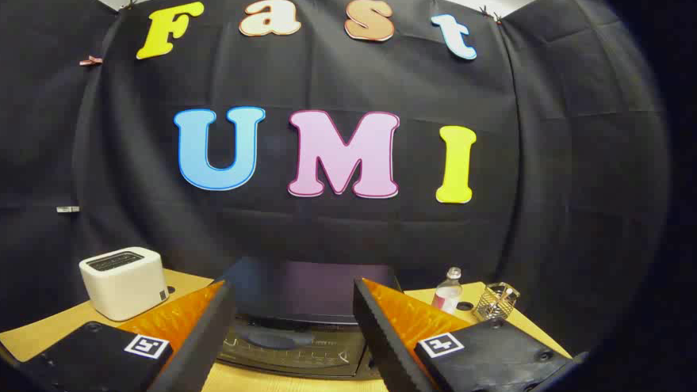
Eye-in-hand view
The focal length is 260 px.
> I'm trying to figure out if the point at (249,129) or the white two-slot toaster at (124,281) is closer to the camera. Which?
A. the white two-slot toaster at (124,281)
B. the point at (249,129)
A
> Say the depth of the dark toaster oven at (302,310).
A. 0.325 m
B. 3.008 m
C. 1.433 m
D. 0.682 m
A
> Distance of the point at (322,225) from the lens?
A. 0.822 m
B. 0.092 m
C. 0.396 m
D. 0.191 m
A
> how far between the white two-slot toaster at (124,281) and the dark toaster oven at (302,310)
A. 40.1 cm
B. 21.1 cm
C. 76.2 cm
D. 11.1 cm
A
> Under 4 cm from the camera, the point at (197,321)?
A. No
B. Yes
A
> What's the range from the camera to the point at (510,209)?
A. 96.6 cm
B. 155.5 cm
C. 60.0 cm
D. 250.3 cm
A
